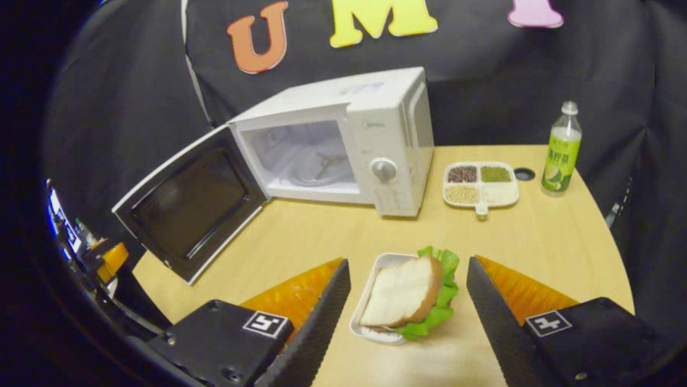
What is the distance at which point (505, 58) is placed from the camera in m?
0.47

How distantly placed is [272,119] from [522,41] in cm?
68.5

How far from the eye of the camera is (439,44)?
543 mm

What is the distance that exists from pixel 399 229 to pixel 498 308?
1.251ft

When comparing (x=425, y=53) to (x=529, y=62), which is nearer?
(x=529, y=62)

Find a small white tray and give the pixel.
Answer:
(378, 335)

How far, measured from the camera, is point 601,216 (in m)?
0.27

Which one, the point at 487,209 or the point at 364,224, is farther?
the point at 364,224

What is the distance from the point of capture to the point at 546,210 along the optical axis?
0.35 metres

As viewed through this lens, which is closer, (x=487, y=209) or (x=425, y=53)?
(x=487, y=209)

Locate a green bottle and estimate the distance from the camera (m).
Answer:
[561, 150], 0.297 m

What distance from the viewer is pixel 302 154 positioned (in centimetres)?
66.2

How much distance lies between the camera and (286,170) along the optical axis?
65.3 cm

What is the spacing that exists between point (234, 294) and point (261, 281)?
8.2 cm

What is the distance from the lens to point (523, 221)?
0.36 metres

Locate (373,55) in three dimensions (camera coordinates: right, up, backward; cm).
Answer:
(7.2, 49.0, -65.7)

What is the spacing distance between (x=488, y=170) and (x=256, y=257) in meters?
0.58

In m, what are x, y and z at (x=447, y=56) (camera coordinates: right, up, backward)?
(0.280, 0.448, -0.553)

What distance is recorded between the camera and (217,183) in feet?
1.74
